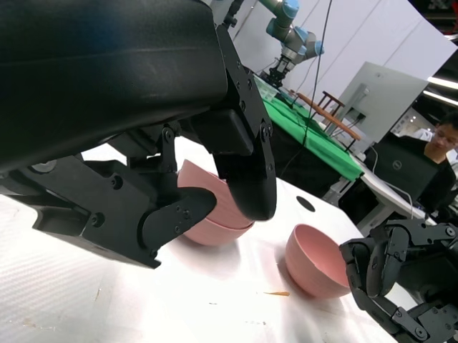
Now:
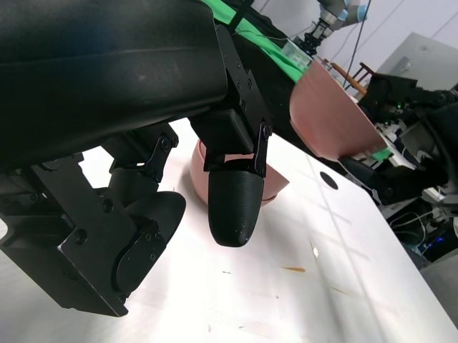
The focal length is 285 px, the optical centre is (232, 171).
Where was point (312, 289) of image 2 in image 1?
[298, 311]
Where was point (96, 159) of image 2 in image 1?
hidden
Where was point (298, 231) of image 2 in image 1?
[279, 256]
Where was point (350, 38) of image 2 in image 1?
[310, 71]
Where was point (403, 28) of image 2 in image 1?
[358, 59]
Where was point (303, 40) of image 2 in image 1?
[268, 74]
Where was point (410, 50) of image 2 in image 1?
[366, 77]
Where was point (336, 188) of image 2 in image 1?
[313, 210]
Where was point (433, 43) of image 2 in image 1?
[385, 70]
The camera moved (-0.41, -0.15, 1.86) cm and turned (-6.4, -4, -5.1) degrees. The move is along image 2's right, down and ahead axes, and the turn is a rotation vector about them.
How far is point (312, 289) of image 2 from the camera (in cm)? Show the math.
Match in image 1: (298, 311)
Lens distortion: small
Without the rotation = (298, 311) rotated by (6.4, 4, 5.1) degrees = (305, 281)
Shift in y = 281 - 289 = -8 px, too small to triangulate
Estimated depth ~ 34.9 cm
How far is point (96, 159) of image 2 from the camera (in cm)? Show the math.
Match in image 1: hidden, so can't triangulate
Estimated depth ~ 29.0 cm
